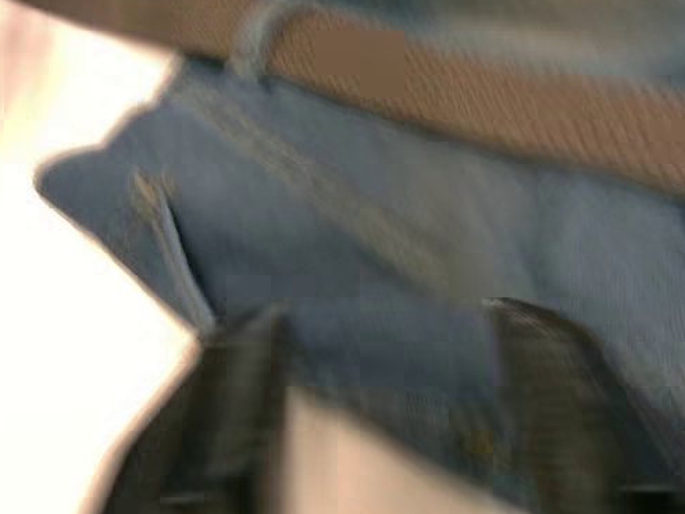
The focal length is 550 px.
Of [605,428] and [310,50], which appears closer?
[605,428]

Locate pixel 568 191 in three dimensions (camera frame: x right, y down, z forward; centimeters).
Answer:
(5.4, -1.6, 13.0)

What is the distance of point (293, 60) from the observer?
0.174 meters

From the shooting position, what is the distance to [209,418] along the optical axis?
6.8 centimetres

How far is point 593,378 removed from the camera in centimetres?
6.9

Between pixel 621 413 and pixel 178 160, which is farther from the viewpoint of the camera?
pixel 178 160

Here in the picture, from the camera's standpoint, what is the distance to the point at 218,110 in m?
0.177

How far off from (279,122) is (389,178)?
42mm

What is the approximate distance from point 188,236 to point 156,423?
9.5cm

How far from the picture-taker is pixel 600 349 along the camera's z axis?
7.7cm

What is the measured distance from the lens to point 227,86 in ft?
0.606

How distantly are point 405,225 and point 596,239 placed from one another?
0.047m

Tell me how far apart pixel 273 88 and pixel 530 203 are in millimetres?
92

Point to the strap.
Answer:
[498,102]

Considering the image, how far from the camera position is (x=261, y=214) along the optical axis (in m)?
0.154

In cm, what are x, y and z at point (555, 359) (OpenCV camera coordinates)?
(3.0, 1.4, 7.5)

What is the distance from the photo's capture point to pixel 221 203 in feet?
0.517
